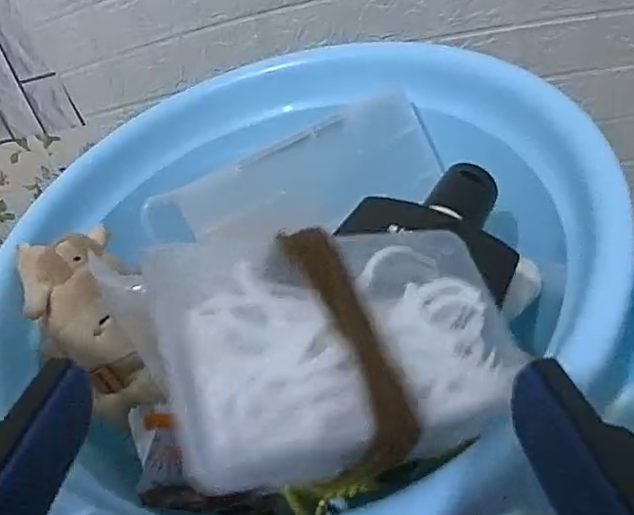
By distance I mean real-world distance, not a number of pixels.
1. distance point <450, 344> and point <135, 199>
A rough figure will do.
206 mm
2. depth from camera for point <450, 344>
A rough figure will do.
132 mm
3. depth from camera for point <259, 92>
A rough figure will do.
301 mm
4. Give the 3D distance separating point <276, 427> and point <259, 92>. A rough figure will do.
221 mm
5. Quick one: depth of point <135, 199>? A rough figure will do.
292 mm
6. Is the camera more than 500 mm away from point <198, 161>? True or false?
false
